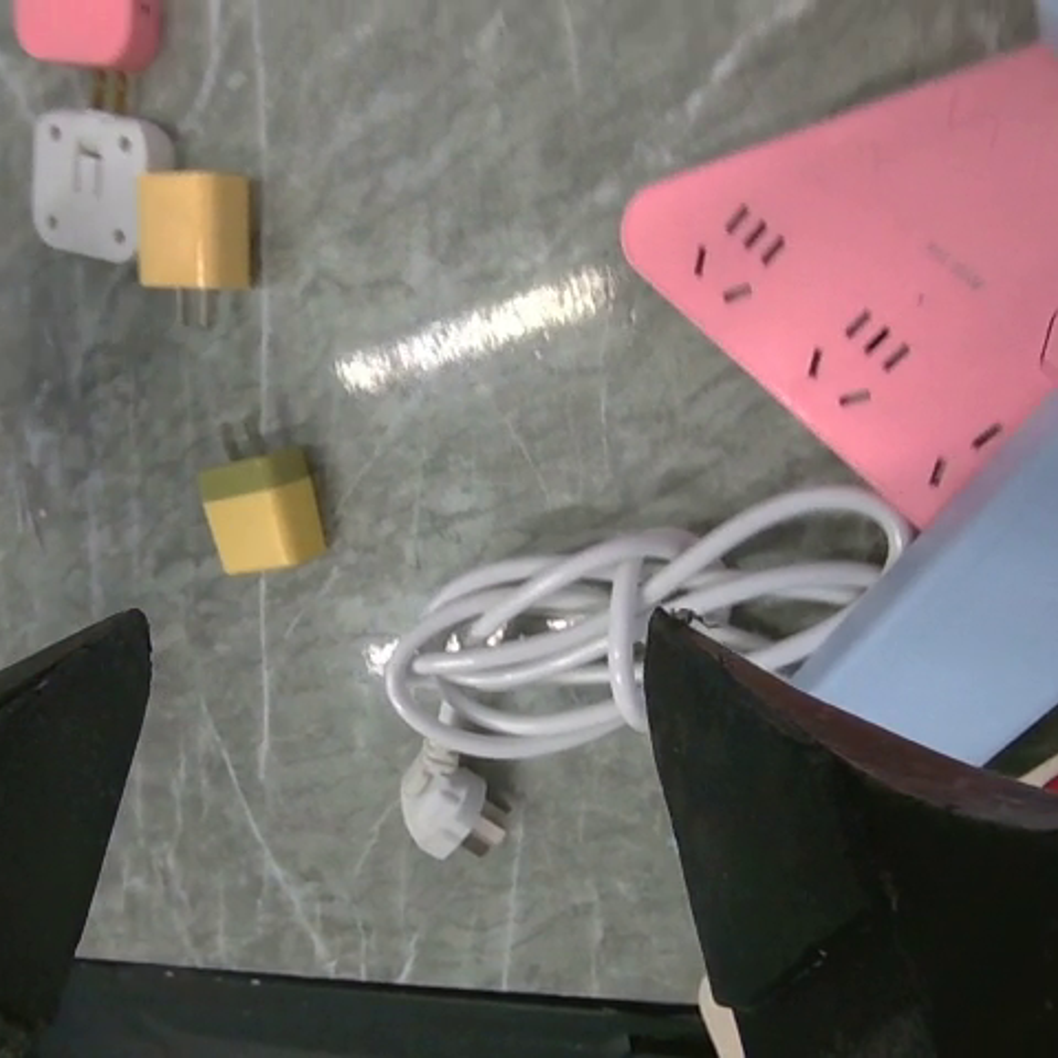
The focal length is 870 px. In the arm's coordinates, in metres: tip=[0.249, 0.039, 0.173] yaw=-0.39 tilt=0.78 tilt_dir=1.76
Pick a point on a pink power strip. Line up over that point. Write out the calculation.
Pink power strip: pixel (847, 243)
Spot straight below the gripper: (651, 474)
Error right in the picture ≈ 0.056 m
Error up in the picture ≈ 0.069 m
Picture right, in the arm's axes = (cos(yaw), sin(yaw)) = (cos(-0.39), sin(-0.39)) = (0.925, -0.380)
Picture up, in the arm's axes = (-sin(yaw), cos(yaw)) = (0.380, 0.925)
Move = error right * picture right + error up * picture up = 0.056 * (0.925, -0.380) + 0.069 * (0.380, 0.925) = (0.078, 0.043) m
New position = tip + move = (0.249, 0.039) + (0.078, 0.043) = (0.327, 0.082) m
Distance to move = sqrt(0.078^2 + 0.043^2) = 0.089 m
Lined up to begin with (within 0.02 m)? 0.089 >= 0.02, so no
